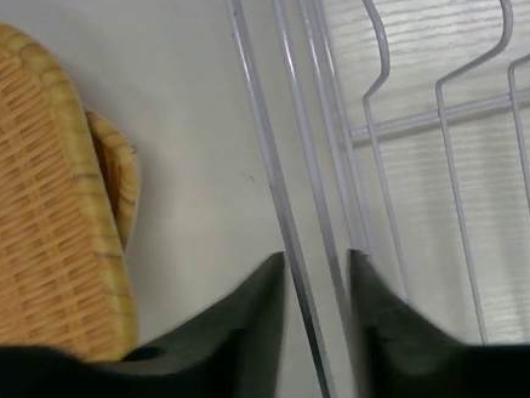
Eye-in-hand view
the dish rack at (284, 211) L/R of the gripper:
left
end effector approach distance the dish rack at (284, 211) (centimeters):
7
